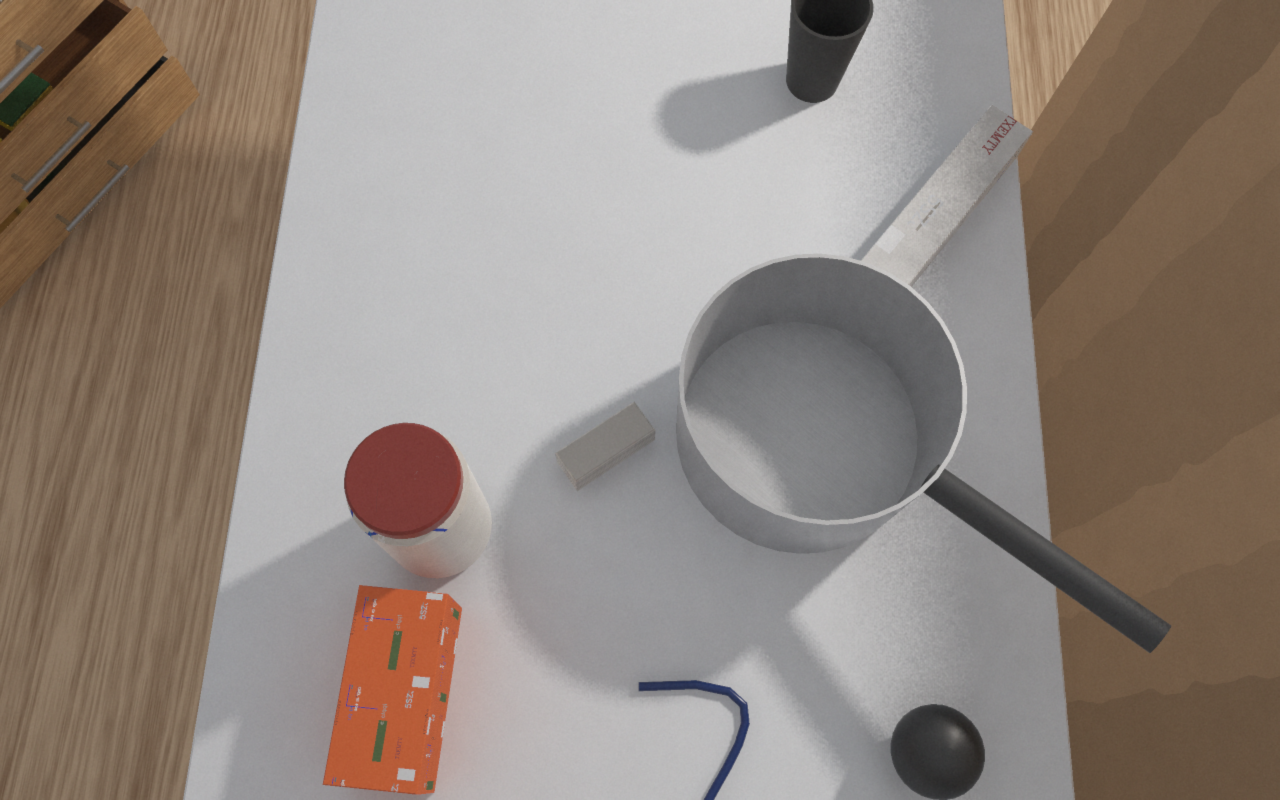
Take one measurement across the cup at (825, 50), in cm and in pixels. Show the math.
True size ≈ 5.4 cm
Edge pixels: (788, 48), (854, 52)
Size in the image = √((854 - 788)² + (52 - 48)²) = 66 px
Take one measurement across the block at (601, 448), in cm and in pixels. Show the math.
True size ≈ 7.4 cm
Edge pixels: (565, 472), (646, 419)
Size in the image = √((646 - 565)² + (472 - 419)²) = 97 px
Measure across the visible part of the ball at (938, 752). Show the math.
True size ≈ 6.1 cm
Edge pixels: (891, 752), (984, 752)
Size in the image = 984 - 891 = 93 px
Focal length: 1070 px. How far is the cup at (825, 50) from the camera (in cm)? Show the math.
Depth = focal length × true size / size in the image = 1070 × 5.4 / 66 = 87.5 cm
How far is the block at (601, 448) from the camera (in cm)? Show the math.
Depth = focal length × true size / size in the image = 1070 × 7.4 / 97 = 81.6 cm
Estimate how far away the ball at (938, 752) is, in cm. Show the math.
Depth = focal length × true size / size in the image = 1070 × 6.1 / 93 = 70.2 cm
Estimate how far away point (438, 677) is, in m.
0.733
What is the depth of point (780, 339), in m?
0.873
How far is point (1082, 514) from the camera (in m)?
1.430
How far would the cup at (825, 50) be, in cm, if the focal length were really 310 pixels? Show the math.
Depth = focal length × true size / size in the image = 310 × 5.4 / 66 = 25.4 cm
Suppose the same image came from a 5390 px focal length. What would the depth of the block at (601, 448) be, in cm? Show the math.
Depth = focal length × true size / size in the image = 5390 × 7.4 / 97 = 411.2 cm
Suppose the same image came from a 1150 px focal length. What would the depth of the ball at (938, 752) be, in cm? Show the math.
Depth = focal length × true size / size in the image = 1150 × 6.1 / 93 = 75.4 cm
